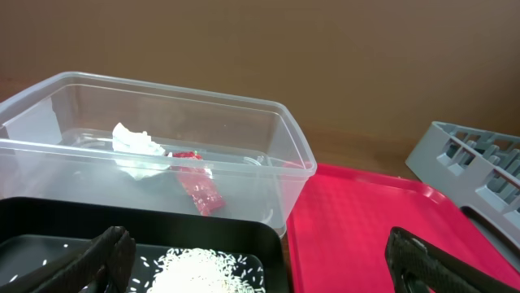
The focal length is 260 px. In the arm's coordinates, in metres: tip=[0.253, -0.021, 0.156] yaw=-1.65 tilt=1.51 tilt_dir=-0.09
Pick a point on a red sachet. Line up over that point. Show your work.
Red sachet: pixel (193, 177)
Going straight down, the gripper lands: below the picture
Gap right in the picture ~ -0.046 m
Gap up in the picture ~ 0.139 m
Picture right, in the arm's axes = (cos(yaw), sin(yaw)) = (cos(-1.65), sin(-1.65)) = (-0.079, -0.997)
Picture up, in the arm's axes = (-sin(yaw), cos(yaw)) = (0.997, -0.079)
Move = gap right * picture right + gap up * picture up = -0.046 * (-0.079, -0.997) + 0.139 * (0.997, -0.079) = (0.142, 0.035) m
New position = tip + move = (0.253, -0.021) + (0.142, 0.035) = (0.395, 0.014) m
Length of the move = sqrt(0.142**2 + 0.035**2) = 0.146 m
Already lined up (within 0.02 m)? 0.146 >= 0.02, so no
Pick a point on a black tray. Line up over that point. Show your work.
Black tray: pixel (44, 224)
Going straight down, the gripper lands: below the picture
Gap right in the picture ~ -0.176 m
Gap up in the picture ~ 0.111 m
Picture right, in the arm's axes = (cos(yaw), sin(yaw)) = (cos(-1.65), sin(-1.65)) = (-0.079, -0.997)
Picture up, in the arm's axes = (-sin(yaw), cos(yaw)) = (0.997, -0.079)
Move = gap right * picture right + gap up * picture up = -0.176 * (-0.079, -0.997) + 0.111 * (0.997, -0.079) = (0.125, 0.167) m
New position = tip + move = (0.253, -0.021) + (0.125, 0.167) = (0.378, 0.146) m
Length of the move = sqrt(0.125**2 + 0.167**2) = 0.209 m
Already lined up (within 0.02 m)? 0.209 >= 0.02, so no
